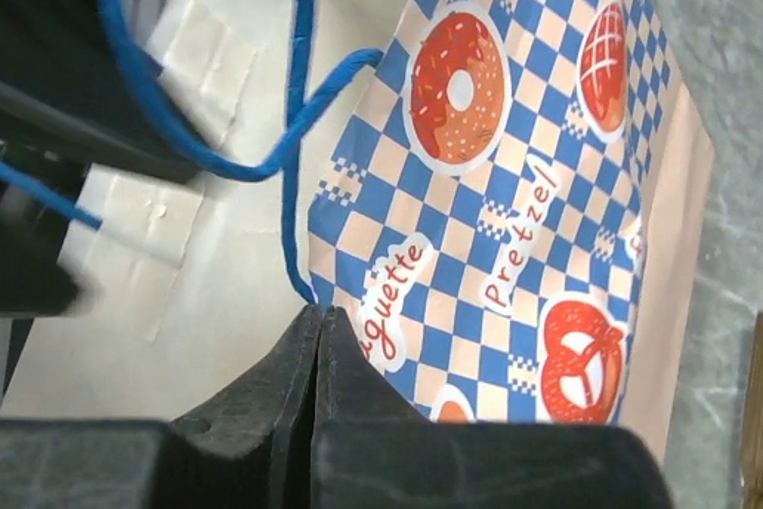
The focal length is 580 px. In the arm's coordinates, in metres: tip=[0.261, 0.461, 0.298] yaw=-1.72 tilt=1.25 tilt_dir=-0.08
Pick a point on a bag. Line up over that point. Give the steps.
Bag: pixel (522, 150)
Going straight down, the gripper lands at: (423, 416)
Gap right in the image ≈ 0.058 m
Gap up in the image ≈ 0.068 m
Image right, in the arm's axes = (cos(yaw), sin(yaw)) = (cos(-1.72), sin(-1.72)) = (-0.149, -0.989)
Image up, in the arm's axes = (-sin(yaw), cos(yaw)) = (0.989, -0.149)
Move = gap right * image right + gap up * image up = 0.058 * (-0.149, -0.989) + 0.068 * (0.989, -0.149) = (0.059, -0.067) m
Goal = tip + move = (0.261, 0.461) + (0.059, -0.067) = (0.320, 0.394) m
Length of the move = sqrt(0.059^2 + (-0.067)^2) = 0.089 m
Already lined up (within 0.02 m)? 0.089 >= 0.02, so no
